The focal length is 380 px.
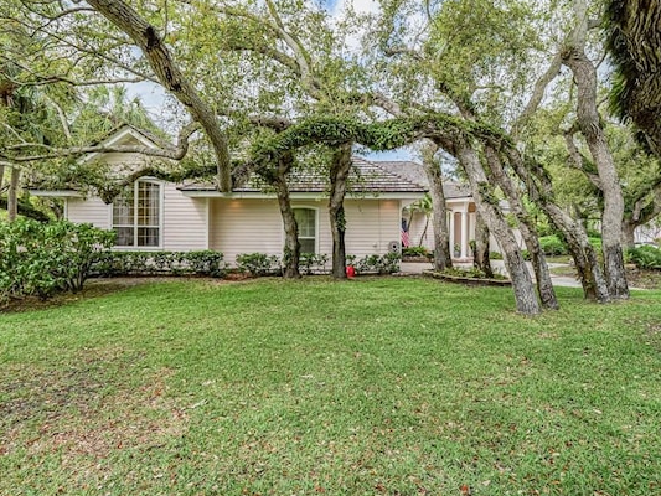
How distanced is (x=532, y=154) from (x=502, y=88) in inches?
74.9

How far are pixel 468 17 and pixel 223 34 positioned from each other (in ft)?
17.3

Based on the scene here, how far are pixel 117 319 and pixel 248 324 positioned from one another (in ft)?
8.41

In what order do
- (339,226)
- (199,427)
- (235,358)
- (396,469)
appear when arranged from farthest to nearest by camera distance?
(339,226) > (235,358) > (199,427) > (396,469)

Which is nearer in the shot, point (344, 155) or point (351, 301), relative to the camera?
point (351, 301)

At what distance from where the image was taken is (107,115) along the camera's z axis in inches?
433

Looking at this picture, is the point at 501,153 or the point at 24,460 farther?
the point at 501,153

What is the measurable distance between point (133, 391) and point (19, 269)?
5927mm

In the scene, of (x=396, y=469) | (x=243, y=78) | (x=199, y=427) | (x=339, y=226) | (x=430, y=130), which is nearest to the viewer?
(x=396, y=469)

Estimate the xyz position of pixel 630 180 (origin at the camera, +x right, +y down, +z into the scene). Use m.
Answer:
(13.65, -3.07, 16.63)

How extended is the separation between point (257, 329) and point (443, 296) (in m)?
4.78

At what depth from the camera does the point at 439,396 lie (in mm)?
3797

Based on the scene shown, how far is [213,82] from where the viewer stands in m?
8.41

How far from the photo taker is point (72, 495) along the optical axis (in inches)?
102

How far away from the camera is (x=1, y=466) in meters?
2.90

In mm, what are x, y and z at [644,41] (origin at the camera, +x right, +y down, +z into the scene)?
(3288, -2160, 3840)

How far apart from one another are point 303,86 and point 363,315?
5902 mm

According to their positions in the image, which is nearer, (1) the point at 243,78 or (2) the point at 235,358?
(2) the point at 235,358

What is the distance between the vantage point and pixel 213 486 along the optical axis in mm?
2617

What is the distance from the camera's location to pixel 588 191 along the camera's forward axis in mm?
18543

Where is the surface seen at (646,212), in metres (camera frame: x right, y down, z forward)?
(14.54, -1.62, 16.77)

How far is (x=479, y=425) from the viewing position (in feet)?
10.6

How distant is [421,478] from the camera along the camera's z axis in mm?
2634
